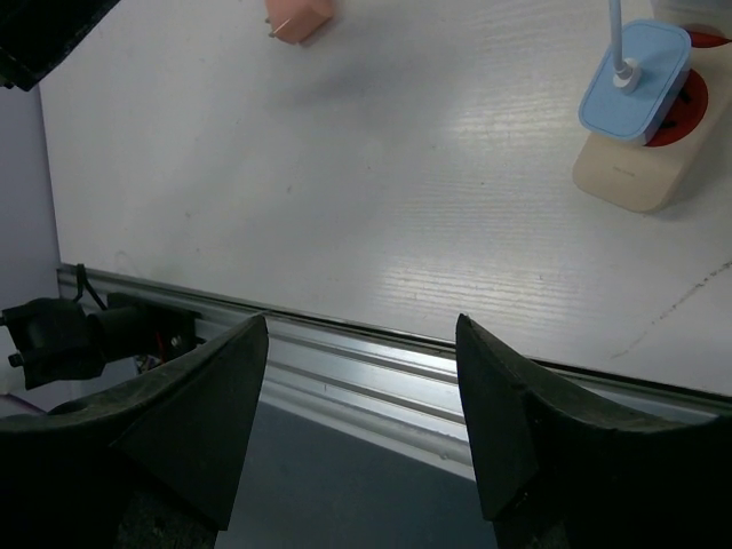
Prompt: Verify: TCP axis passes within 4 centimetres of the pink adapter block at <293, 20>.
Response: no

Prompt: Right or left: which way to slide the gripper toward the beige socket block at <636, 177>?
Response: right

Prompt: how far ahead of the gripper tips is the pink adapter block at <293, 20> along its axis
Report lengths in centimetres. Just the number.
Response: 28.4

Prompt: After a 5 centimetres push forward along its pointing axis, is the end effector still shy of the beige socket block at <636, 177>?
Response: yes

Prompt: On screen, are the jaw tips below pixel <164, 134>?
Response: yes

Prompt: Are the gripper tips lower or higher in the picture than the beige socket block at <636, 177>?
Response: lower

